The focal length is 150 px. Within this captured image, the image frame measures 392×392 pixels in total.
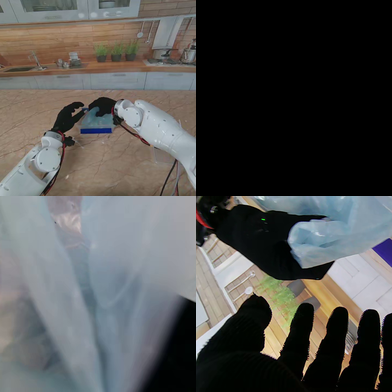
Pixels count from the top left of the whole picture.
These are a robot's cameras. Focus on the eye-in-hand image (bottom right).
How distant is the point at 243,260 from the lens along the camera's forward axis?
0.622 m

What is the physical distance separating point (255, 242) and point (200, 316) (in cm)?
53.9

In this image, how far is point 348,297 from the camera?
1.427 feet

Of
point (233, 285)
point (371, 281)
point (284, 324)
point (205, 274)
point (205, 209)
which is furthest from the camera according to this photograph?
point (205, 274)

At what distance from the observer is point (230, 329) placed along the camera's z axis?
0.071 metres

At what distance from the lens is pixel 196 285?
25.96 inches

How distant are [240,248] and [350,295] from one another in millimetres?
345

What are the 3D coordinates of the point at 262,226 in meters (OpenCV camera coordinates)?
(-0.029, -0.066, 0.154)

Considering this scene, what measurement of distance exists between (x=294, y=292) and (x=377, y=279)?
264mm

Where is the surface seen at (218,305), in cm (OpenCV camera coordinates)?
(-26.6, 4.2, 58.6)

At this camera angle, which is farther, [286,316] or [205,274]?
[205,274]

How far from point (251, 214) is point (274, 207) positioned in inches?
1.29

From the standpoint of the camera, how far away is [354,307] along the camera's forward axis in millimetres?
420

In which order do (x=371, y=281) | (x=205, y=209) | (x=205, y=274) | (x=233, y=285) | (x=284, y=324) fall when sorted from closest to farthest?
(x=205, y=209), (x=371, y=281), (x=284, y=324), (x=233, y=285), (x=205, y=274)

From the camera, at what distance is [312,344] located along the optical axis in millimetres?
427

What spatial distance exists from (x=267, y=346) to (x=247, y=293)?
20.4 centimetres

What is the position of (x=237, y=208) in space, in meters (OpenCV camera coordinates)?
(-0.060, -0.091, 0.174)

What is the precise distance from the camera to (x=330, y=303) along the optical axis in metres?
0.450

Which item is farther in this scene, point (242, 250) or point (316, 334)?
point (316, 334)

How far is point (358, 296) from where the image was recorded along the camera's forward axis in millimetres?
420

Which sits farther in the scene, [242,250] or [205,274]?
[205,274]

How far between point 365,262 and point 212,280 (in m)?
0.573

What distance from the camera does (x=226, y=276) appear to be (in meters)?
0.622
